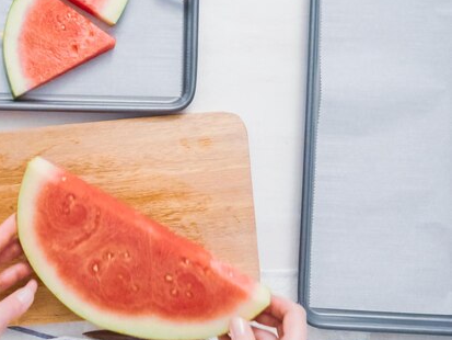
What's the overall length of the large watermelon slice located at x=125, y=263? Answer in a sentence.
The longest measurement of the large watermelon slice located at x=125, y=263 is around 23.8 centimetres.

Camera-to-large watermelon slice located at x=125, y=263 range? Answer in a sentence.
From the viewpoint of this photo, the large watermelon slice located at x=125, y=263 is 86.7 centimetres away.

